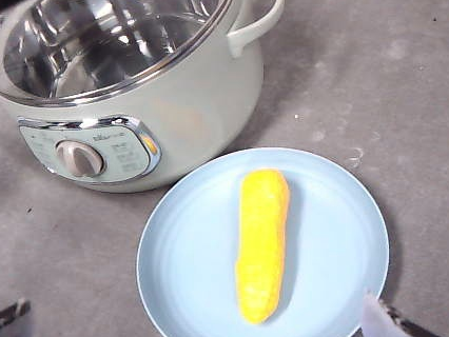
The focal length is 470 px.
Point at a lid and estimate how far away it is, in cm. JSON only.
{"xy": [111, 24], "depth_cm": 52.1}
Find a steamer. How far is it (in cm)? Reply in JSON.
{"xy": [194, 97], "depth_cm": 38.2}
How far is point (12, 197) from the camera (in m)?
0.513
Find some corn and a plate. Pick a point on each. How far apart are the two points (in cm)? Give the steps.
Corn: at (262, 244), depth: about 36.7 cm
Plate: at (331, 244), depth: about 38.6 cm
Offset in the image plane: about 5.8 cm
Depth offset = 38.6 - 36.7 = 1.9 cm
Straight-line distance = sqrt(offset in the image plane^2 + depth offset^2) = sqrt(5.8^2 + 1.9^2) = 6.1 cm
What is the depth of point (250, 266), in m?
0.359
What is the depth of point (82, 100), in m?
0.360
